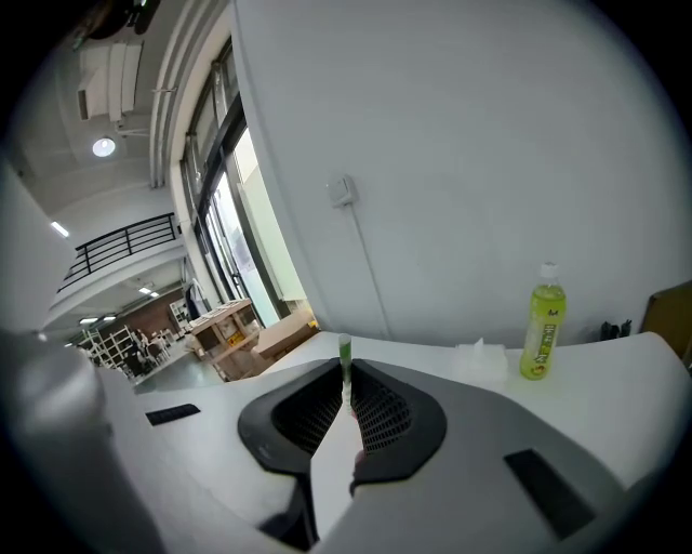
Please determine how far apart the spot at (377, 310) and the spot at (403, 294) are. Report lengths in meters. 0.121 meters
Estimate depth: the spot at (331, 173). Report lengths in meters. 0.486 meters
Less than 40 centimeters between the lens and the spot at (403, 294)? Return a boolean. false
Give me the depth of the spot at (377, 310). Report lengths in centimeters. 58.0 centimeters
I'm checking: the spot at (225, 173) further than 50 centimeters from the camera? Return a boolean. true
